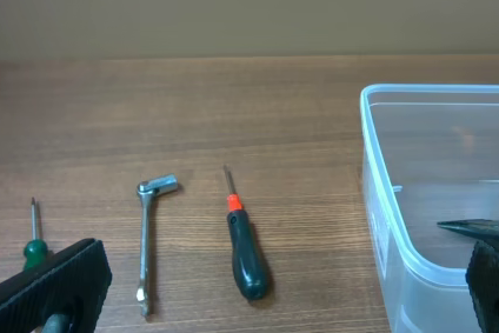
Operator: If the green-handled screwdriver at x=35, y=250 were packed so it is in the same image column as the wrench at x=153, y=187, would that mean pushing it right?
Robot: yes
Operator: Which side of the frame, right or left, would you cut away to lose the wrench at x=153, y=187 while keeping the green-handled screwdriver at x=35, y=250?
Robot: right
